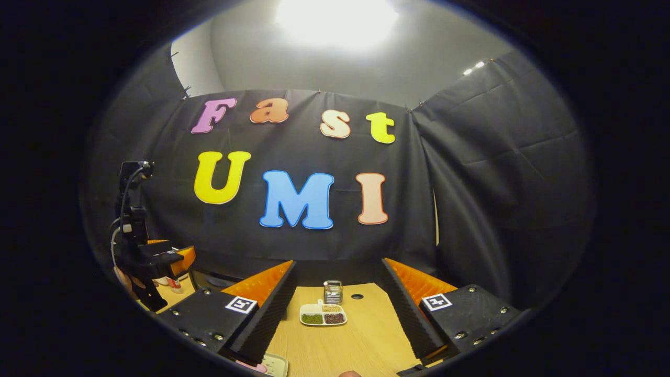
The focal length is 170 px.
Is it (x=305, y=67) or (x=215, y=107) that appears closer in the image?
(x=215, y=107)

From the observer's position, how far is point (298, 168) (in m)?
0.815

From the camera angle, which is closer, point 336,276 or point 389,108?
point 336,276

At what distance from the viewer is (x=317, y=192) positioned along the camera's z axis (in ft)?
2.641

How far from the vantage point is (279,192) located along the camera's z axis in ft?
2.515

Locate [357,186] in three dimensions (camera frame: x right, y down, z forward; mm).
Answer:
(107, -34, 864)

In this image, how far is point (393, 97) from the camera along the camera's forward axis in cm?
214.4

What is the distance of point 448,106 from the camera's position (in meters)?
0.814

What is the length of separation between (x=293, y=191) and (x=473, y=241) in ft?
3.153

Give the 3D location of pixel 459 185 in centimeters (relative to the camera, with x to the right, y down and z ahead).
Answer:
(68.8, -4.4, 76.3)

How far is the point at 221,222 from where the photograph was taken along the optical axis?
2.240 ft

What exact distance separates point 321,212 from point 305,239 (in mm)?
161

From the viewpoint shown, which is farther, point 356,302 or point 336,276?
point 336,276

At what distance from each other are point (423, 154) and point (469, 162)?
0.350 meters

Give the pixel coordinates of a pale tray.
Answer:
(276, 365)

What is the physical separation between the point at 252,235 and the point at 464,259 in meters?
1.092

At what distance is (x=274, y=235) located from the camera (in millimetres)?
724

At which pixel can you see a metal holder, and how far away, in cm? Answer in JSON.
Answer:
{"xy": [332, 292], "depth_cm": 54.8}

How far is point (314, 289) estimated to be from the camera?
66.9cm
